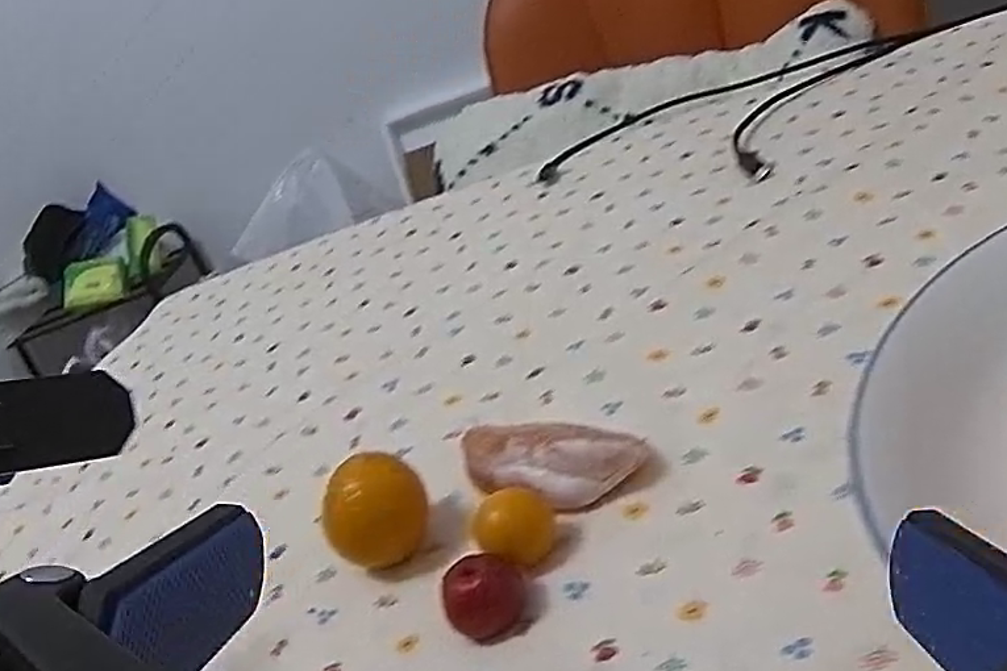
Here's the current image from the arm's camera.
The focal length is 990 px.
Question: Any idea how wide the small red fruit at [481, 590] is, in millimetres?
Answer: 23

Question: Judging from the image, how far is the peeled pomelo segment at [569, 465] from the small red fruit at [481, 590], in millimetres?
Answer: 54

